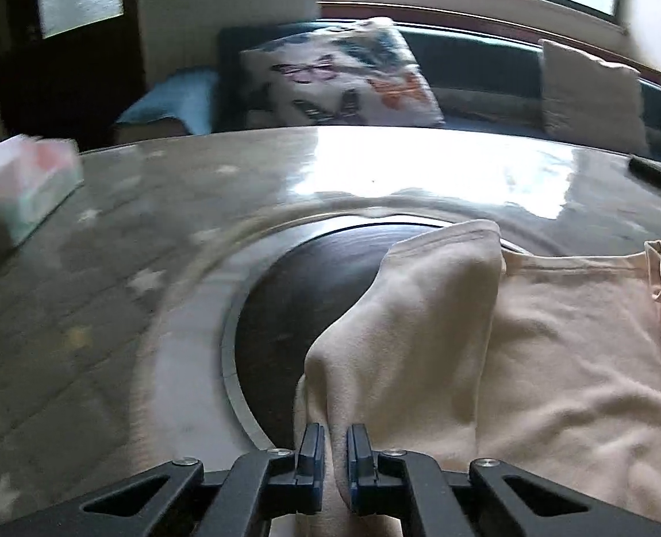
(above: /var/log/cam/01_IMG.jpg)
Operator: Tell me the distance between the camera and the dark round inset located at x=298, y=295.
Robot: 261mm
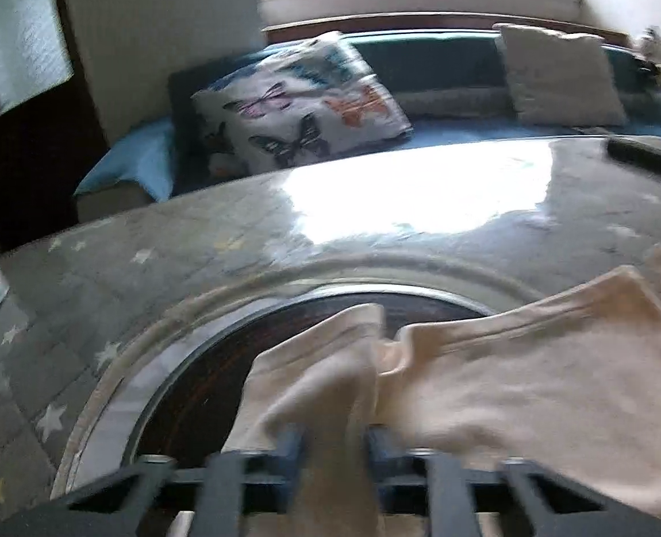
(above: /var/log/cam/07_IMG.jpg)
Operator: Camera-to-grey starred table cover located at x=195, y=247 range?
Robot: 350mm
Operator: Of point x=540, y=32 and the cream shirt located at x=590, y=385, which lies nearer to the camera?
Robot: the cream shirt located at x=590, y=385
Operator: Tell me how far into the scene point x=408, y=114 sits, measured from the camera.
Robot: 1672mm
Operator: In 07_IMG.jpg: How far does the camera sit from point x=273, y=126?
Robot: 1308mm
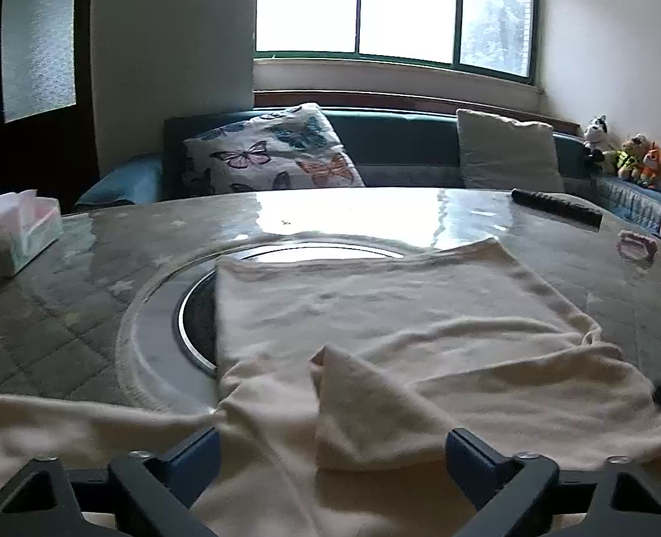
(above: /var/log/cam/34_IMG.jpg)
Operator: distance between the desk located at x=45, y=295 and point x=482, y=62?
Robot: 3151mm
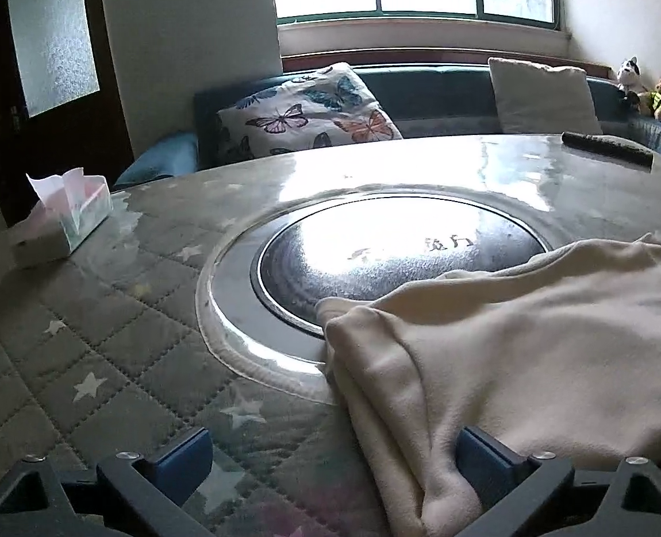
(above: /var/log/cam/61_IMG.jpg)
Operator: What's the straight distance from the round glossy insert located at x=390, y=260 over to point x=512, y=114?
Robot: 1891mm
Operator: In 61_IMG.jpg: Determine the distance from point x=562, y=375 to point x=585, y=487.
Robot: 112mm
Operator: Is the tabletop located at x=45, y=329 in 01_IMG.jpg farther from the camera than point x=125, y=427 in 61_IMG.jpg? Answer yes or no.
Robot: yes
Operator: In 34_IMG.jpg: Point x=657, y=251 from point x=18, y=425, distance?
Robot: 776mm
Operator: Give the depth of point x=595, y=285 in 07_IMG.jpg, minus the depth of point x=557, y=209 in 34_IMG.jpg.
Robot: -418mm
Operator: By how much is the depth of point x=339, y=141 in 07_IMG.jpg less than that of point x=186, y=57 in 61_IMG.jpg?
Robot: 399mm
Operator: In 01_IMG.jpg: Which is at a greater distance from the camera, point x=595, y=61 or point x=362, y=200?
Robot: point x=595, y=61
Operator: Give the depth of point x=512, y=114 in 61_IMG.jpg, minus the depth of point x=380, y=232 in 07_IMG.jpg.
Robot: 1514mm
